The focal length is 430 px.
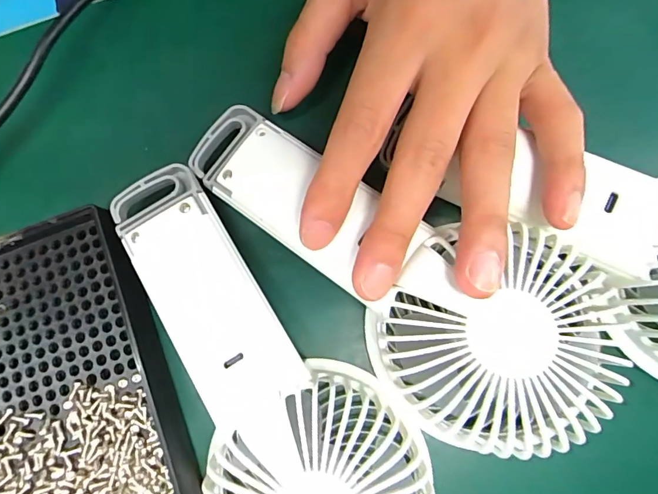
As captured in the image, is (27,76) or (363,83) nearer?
(363,83)

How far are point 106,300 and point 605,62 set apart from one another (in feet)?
0.99

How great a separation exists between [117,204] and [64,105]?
2.94 inches

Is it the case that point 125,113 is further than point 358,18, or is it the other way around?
point 125,113

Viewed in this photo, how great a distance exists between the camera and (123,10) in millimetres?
208

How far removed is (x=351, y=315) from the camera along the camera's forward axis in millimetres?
191

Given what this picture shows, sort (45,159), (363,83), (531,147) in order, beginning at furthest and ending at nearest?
(45,159) → (531,147) → (363,83)

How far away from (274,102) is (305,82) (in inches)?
0.68

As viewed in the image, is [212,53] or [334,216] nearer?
[334,216]

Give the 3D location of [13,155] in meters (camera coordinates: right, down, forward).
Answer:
(-0.155, -0.045, 0.195)

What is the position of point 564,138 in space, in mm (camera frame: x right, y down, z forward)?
(83, -39, 157)

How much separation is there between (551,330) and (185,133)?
173mm

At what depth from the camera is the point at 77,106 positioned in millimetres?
204

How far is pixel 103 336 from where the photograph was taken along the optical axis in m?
0.17

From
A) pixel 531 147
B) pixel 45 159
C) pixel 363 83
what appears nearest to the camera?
pixel 363 83

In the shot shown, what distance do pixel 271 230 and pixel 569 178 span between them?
0.11m

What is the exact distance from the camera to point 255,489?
0.15 m

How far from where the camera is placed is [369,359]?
18.8cm

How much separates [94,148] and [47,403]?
0.12 metres

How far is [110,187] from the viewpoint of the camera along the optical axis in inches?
7.90

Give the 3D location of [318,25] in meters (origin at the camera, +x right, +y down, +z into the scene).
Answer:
(-0.004, -0.091, 0.170)

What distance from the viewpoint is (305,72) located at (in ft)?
0.57

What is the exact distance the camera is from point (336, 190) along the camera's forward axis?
5.94 inches
